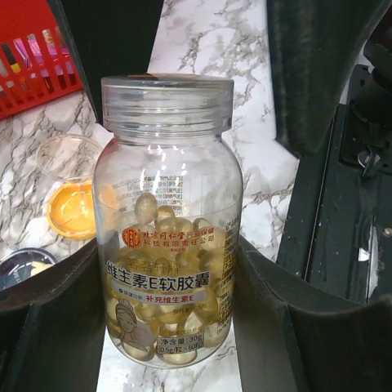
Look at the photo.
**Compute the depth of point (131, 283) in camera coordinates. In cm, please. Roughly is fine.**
10

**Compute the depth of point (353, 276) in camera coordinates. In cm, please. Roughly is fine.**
34

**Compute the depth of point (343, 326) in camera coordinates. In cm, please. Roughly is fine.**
4

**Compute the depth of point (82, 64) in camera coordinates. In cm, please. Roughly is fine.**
10

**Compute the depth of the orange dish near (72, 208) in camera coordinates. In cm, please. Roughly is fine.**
36

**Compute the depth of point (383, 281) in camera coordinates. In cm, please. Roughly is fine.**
34

